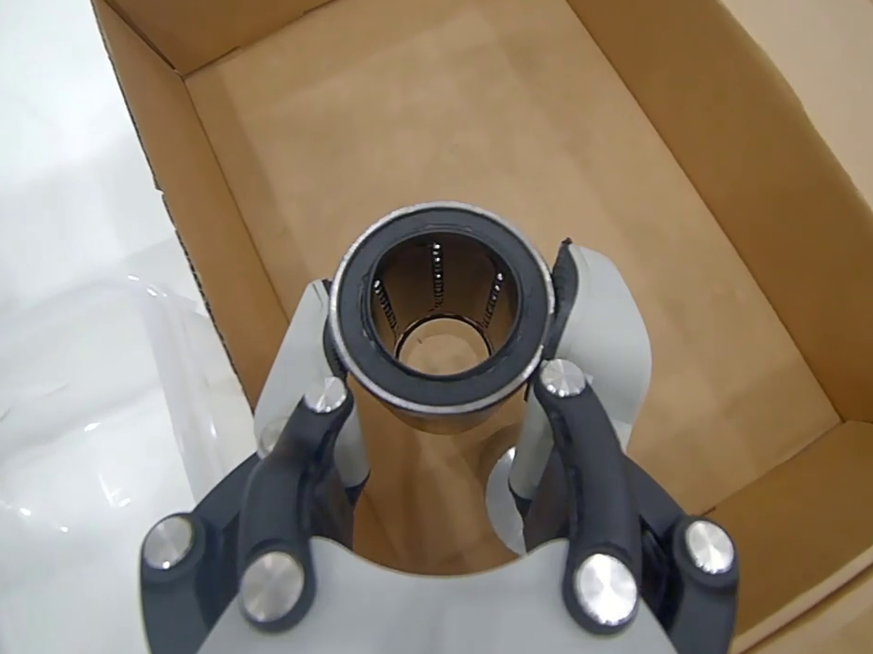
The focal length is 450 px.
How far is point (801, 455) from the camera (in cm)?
18.2
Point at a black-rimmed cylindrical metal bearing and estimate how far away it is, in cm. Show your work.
Pixel: (442, 385)
Endpoints: (376, 396), (507, 224)
Apparent size = √((507 - 376)² + (396 - 224)²) = 216 px
Actual size ≈ 5.1 cm
Depth = focal length × actual size / apparent size = 450 × 5.1 / 216 = 10.6 cm
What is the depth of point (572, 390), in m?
0.09
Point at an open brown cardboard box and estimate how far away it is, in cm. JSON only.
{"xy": [456, 115], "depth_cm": 21.9}
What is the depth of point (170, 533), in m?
0.07
